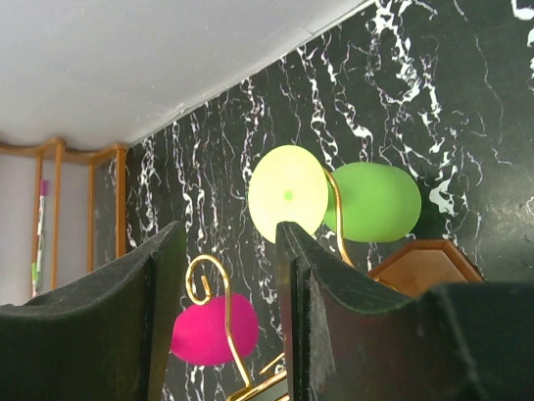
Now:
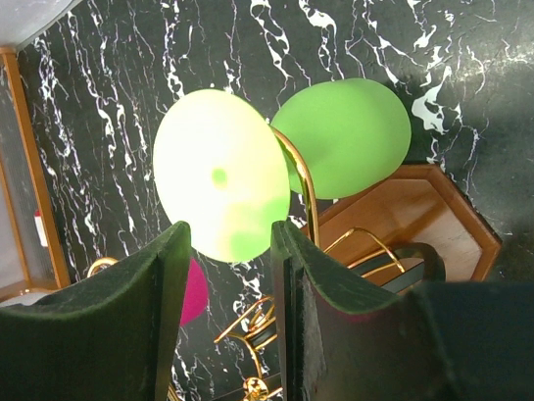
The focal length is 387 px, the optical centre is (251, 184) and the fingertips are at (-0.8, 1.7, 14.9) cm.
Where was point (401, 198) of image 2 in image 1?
[422, 266]
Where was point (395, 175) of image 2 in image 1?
[416, 245]
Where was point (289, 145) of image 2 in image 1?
[332, 179]
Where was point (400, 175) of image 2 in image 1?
[420, 247]
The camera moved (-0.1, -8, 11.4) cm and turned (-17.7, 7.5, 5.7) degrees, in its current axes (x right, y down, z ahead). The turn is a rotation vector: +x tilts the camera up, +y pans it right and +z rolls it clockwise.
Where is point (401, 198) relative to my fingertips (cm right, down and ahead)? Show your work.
Match in image 1: (422, 266)
Lens distortion: small
With the camera's turn undone = (422, 266) rotated by (17.7, -7.5, -5.7) degrees = (364, 130)
Shift in y = 130 − 198 = -68 px
Pixels from centre = 130 − 184 = -54 px
Depth = (focal length × move down − pixels from centre × move ahead) ÷ shift = (387 × (-8) − (-54) × 11.4) ÷ (-68) = (-3096 − (-615.6)) ÷ (-68) = -2480.4 ÷ (-68) = 36.5 cm
Right of the camera = (x − centre x) × depth ÷ focal length = (401 − 251) × 36.5 ÷ 387 = 14.1 cm
Down from the camera = (y − centre y) × depth ÷ focal length = (198 − 184) × 36.5 ÷ 387 = 1.3 cm
From the fingertips = (right, down, depth) − fingertips = (14.1, 1.3, 36.5) − (-0.8, 1.7, 14.9) = (14.9, -0.4, 21.6) cm
Between the fingers? no
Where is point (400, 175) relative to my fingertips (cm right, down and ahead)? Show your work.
Match in image 1: (420, 247)
Lens distortion: small
With the camera's turn undone = (420, 247) rotated by (17.7, -7.5, -5.7) degrees = (362, 112)
Shift in y = 112 − 175 = -63 px
Pixels from centre = 112 − 184 = -72 px
Depth = (focal length × move down − pixels from centre × move ahead) ÷ shift = (387 × (-8) − (-72) × 11.4) ÷ (-63) = (-3096 − (-820.8)) ÷ (-63) = -2275.2 ÷ (-63) = 36.1 cm
Right of the camera = (x − centre x) × depth ÷ focal length = (400 − 251) × 36.1 ÷ 387 = 13.9 cm
Down from the camera = (y − centre y) × depth ÷ focal length = (175 − 184) × 36.1 ÷ 387 = -0.8 cm
From the fingertips = (right, down, depth) − fingertips = (13.9, -0.8, 36.1) − (-0.8, 1.7, 14.9) = (14.7, -2.5, 21.2) cm
Between the fingers? no
